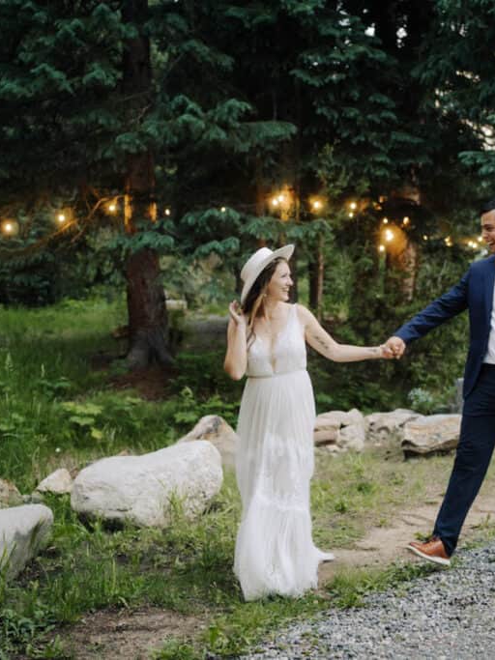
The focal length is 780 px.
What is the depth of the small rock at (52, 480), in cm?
695.7
